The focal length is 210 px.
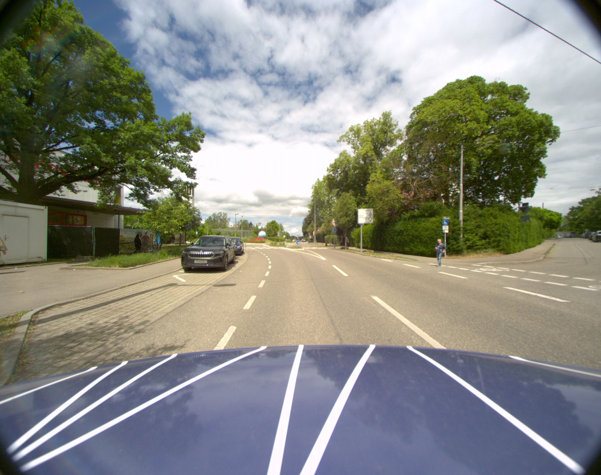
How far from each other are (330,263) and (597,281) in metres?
10.6

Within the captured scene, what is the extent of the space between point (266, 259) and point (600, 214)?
121382 mm

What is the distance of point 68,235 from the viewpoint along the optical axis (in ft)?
40.4

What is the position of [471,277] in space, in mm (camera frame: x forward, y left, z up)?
(9104, -7302, -1617)

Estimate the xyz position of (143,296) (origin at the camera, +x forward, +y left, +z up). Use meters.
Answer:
(5.97, 4.48, -1.61)

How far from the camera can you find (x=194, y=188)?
17107 millimetres

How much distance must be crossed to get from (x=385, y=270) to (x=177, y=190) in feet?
52.1

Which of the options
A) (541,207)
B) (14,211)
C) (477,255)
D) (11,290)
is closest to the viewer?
(11,290)

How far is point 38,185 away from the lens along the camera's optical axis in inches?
595

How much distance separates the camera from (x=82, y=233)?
497 inches

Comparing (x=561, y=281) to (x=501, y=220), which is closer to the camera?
(x=561, y=281)

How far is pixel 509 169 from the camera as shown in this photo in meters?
19.1

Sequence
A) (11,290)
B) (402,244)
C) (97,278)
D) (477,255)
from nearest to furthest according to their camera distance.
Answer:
(11,290)
(97,278)
(477,255)
(402,244)

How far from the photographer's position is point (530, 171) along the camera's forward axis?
16623 mm

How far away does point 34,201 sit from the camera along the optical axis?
14.3m

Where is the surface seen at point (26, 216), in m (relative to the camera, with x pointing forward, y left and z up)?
(10.01, 13.06, 1.11)

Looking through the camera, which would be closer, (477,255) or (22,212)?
(22,212)

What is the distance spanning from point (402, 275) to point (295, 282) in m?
4.84

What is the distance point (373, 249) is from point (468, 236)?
478 inches

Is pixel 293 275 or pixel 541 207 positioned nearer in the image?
pixel 293 275

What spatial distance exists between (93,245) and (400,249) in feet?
78.0

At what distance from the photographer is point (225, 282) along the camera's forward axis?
819 centimetres

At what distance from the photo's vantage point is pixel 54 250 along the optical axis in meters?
12.0
